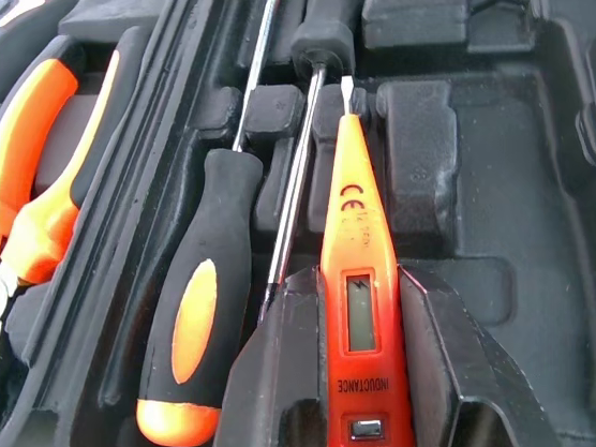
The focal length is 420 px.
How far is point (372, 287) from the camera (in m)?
0.09
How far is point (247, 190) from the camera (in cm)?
12.2
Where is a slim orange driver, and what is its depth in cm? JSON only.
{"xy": [352, 182], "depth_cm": 9.9}
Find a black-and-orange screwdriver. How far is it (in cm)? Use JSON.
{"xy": [202, 311], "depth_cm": 10.5}
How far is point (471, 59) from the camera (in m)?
0.14
